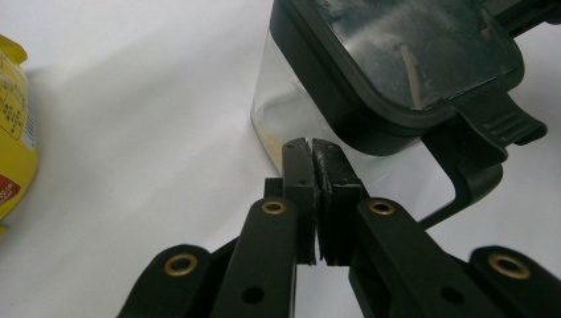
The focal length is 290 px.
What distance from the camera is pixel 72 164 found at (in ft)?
0.455

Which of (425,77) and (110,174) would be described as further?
(110,174)

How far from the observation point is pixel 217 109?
16.8 cm

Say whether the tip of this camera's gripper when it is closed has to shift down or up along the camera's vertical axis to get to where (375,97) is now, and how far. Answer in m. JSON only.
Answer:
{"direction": "up", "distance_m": 0.019}

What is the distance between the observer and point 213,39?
18.9cm

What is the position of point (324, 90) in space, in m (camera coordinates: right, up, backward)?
(0.014, 0.022, -0.092)

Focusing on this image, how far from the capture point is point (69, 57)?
0.531 feet

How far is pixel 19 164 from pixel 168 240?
0.067 metres

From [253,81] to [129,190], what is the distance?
0.313ft

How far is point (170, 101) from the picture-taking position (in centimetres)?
16.3

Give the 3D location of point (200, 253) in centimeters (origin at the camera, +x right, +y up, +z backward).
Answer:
(-1.7, -2.0, -6.1)

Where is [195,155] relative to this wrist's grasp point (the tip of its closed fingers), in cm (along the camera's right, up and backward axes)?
(-5.5, 0.4, -4.2)

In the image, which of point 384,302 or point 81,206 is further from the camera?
point 81,206

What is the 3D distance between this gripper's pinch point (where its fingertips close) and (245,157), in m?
0.056

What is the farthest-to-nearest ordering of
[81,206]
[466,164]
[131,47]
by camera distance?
1. [131,47]
2. [81,206]
3. [466,164]

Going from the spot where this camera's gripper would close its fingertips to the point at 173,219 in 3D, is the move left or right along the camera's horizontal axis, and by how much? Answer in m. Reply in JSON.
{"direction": "left", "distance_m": 0.061}

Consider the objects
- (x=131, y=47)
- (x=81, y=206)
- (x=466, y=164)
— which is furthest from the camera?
(x=131, y=47)

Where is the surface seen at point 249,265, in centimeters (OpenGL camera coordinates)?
(-0.6, -2.1, -5.5)

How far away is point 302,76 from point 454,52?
1.99 inches

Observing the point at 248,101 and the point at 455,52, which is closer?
the point at 455,52

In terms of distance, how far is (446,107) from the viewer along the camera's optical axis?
0.084 m

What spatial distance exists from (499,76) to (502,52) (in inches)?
0.48

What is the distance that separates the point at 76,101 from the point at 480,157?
184mm

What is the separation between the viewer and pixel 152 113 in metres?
0.158

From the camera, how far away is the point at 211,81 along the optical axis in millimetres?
175

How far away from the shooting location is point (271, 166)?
0.524ft

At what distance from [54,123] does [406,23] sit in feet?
0.548
